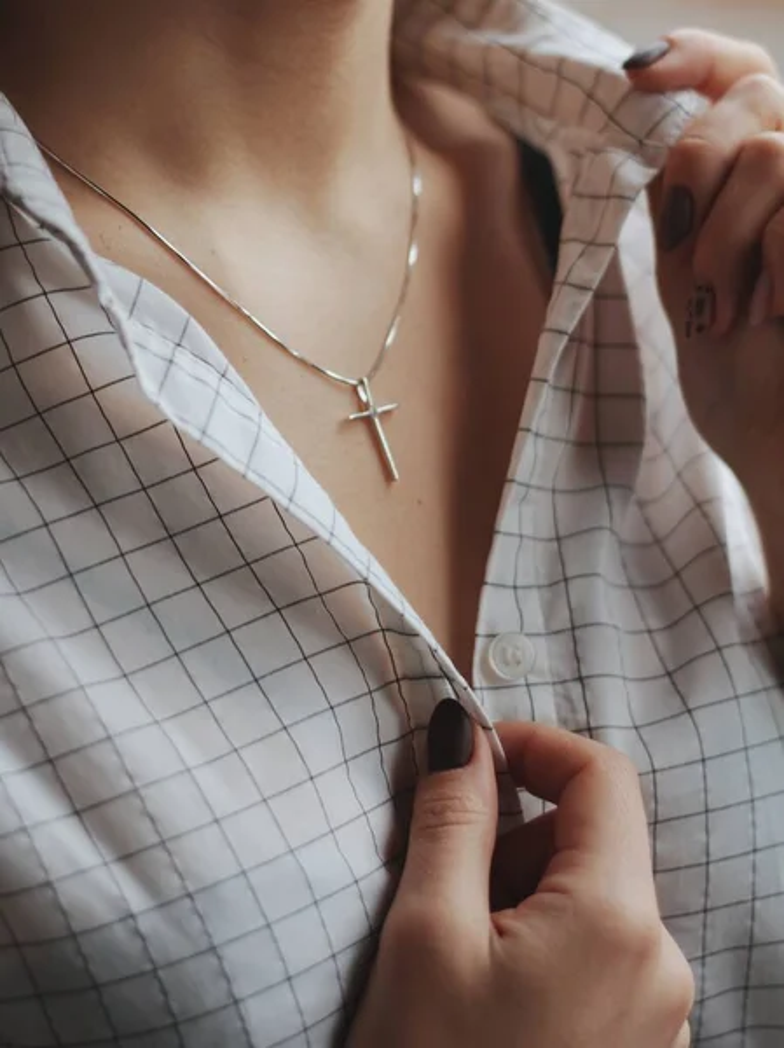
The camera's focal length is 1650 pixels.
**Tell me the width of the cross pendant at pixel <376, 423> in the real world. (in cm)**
1.1 cm, roughly.

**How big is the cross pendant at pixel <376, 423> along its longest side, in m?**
Somewhere around 0.025 m.

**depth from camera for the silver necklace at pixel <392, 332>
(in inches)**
Looks like 15.8 in.

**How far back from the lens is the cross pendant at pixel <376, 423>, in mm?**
Approximately 384 mm.

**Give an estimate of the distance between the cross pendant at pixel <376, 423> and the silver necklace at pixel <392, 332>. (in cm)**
Roughly 2.9 cm.

